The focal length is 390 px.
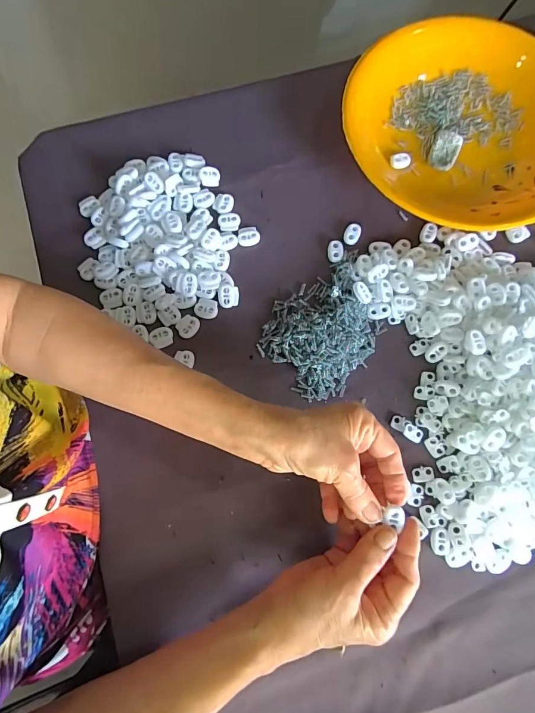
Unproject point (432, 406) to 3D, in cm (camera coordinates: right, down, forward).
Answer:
(15.0, 4.6, 35.1)

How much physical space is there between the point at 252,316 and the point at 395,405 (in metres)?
0.158

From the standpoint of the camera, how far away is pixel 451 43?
1.415 ft

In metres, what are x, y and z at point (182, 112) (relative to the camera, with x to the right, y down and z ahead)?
(-0.093, -0.265, 0.435)

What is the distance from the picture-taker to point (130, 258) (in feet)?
1.254

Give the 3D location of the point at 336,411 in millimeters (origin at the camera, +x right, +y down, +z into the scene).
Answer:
(49, 40, 275)

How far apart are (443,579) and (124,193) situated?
462mm

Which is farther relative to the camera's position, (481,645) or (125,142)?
(125,142)

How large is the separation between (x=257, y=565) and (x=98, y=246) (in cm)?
33.5

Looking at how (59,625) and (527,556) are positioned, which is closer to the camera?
(59,625)

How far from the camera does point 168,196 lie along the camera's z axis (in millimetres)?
402

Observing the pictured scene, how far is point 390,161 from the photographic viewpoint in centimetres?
41.3

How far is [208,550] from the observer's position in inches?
12.73

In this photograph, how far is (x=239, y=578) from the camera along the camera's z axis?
317 mm

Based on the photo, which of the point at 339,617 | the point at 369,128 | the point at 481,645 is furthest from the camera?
the point at 369,128

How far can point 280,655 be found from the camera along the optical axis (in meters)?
0.250

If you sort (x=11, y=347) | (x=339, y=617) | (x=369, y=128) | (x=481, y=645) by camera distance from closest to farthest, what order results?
(x=339, y=617) < (x=11, y=347) < (x=481, y=645) < (x=369, y=128)

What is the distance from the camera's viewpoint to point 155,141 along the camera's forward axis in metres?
0.418

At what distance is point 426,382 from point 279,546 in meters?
0.199

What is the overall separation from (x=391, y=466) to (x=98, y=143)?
1.410ft

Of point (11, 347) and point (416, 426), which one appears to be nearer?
point (11, 347)

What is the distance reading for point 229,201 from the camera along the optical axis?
1.322ft

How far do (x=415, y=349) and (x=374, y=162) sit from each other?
0.647 feet
